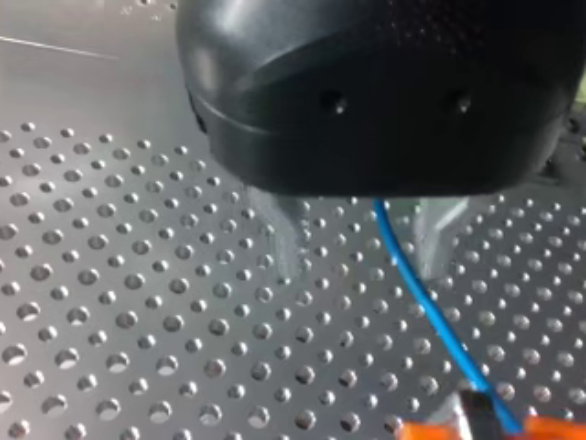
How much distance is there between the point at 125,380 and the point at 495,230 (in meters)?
0.224

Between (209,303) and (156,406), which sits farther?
(209,303)

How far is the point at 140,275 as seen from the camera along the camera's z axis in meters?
0.266

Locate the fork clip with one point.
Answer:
(548, 429)

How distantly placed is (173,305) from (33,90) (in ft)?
0.525

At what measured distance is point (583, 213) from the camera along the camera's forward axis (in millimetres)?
357

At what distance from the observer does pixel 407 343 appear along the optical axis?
0.270 m

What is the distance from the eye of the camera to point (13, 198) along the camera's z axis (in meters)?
0.280

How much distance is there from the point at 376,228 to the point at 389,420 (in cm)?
11.0

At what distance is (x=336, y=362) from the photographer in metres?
0.256

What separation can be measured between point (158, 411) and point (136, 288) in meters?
0.060

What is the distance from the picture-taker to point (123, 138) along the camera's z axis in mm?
319

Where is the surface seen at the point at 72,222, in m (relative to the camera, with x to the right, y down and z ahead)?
(-0.107, 0.001, 0.278)

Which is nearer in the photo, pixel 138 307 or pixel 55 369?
pixel 55 369

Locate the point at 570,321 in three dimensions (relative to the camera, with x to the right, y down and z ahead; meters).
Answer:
(0.153, 0.056, 0.299)

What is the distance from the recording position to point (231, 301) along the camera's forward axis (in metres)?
0.266

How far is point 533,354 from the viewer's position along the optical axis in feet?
0.918

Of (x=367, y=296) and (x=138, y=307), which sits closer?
(x=138, y=307)
